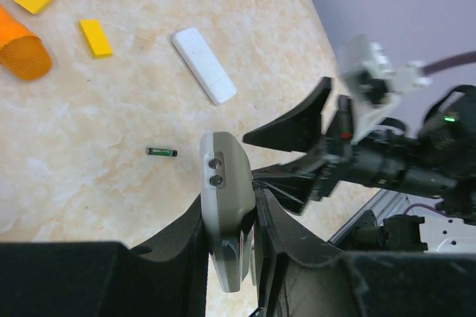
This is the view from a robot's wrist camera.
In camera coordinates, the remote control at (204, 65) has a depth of 47.2 cm.
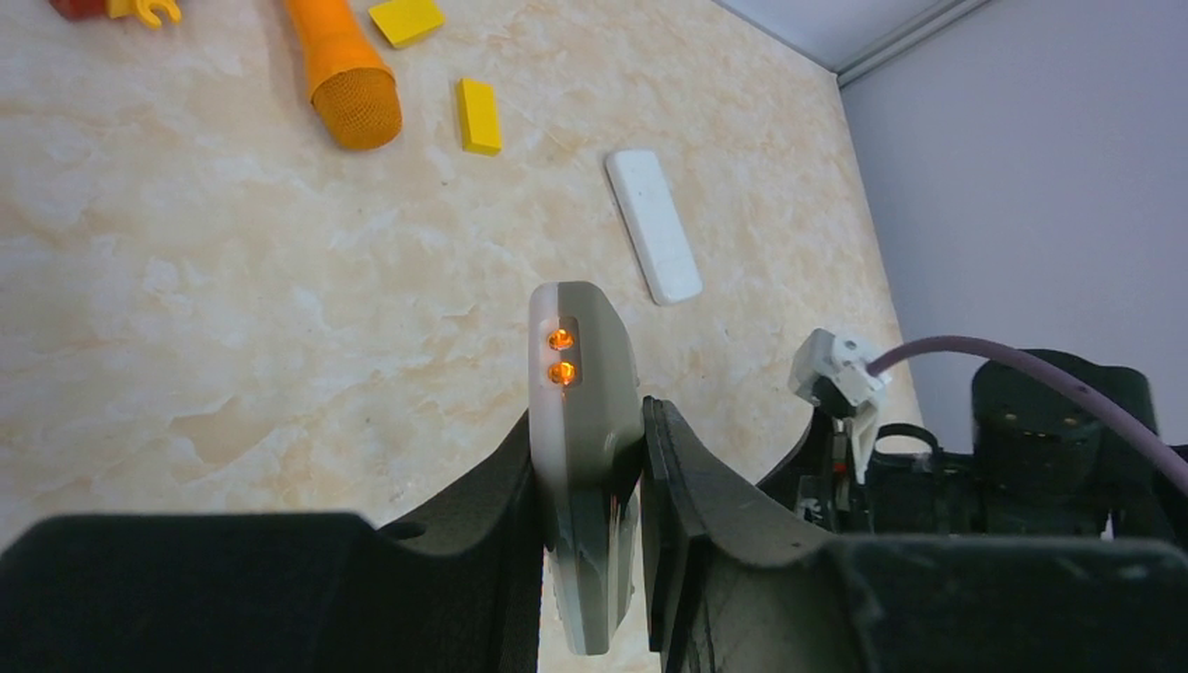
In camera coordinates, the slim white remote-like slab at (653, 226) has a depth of 50.3 cm.
